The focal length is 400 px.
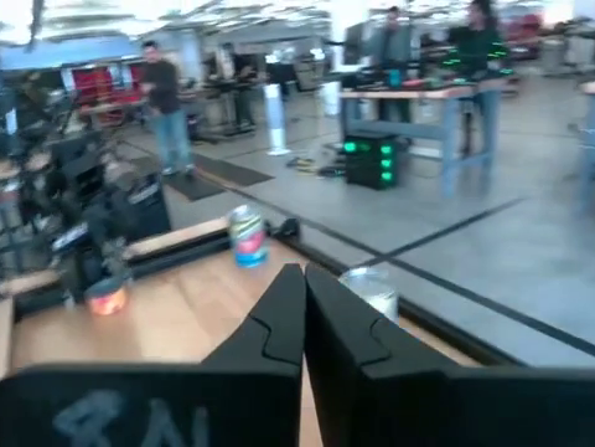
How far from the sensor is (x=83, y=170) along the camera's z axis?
0.559 metres

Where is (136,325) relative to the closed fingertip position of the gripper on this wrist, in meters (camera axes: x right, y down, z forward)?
(-0.253, 0.143, 0.503)

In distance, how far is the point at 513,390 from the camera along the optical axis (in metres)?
0.036

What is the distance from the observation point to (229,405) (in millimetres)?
34

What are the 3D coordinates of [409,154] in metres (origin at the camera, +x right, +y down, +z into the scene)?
(1.017, -0.633, 3.801)

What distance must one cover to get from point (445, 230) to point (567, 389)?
3.019 meters

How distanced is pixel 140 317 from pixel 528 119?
6119mm

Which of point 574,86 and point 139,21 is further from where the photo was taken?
point 574,86

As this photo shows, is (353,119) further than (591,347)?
Yes

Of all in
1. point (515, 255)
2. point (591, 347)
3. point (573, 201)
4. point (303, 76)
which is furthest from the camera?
point (303, 76)

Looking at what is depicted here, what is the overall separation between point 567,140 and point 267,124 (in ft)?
11.343

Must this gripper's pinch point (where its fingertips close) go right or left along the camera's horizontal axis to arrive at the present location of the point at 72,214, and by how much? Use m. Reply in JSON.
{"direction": "left", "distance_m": 0.331}

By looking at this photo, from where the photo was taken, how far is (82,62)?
13.157ft

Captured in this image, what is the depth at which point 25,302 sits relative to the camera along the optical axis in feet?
2.179

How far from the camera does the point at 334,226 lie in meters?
3.133

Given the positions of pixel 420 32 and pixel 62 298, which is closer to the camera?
pixel 62 298

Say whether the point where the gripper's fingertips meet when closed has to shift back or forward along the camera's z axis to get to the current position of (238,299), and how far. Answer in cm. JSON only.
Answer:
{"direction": "forward", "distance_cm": 55.4}

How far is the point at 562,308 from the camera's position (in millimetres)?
1977

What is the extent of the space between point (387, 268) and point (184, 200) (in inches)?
88.85

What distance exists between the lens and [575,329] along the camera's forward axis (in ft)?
6.007

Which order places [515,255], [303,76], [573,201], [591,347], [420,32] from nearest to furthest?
[591,347], [515,255], [573,201], [420,32], [303,76]

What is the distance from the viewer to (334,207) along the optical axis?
138.58 inches

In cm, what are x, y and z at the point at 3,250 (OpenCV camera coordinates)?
(-138.8, 12.6, 176.6)

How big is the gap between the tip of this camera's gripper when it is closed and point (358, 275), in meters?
0.412

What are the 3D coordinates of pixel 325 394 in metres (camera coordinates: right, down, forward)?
(0.005, 0.035, 0.083)

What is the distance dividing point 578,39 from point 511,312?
4.403m

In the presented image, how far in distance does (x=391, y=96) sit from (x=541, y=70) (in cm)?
306.1
